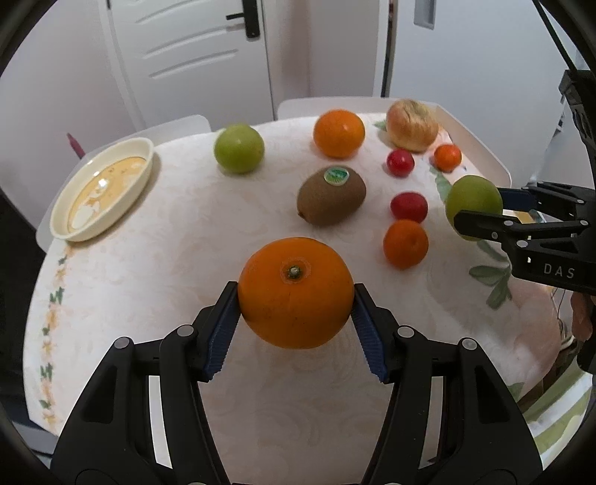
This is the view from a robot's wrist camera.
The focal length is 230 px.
please estimate depth for the spot at (111, 209)
I need it in mm.

185 mm

please estimate depth for the spot at (485, 282)
I need it in mm.

149 mm

please estimate depth for the spot at (280, 59)
I need it in mm.

882 mm

please estimate depth for the spot at (260, 234)
I need it in mm.

194 mm

please estimate depth for the spot at (342, 420)
I need it in mm.

104 mm

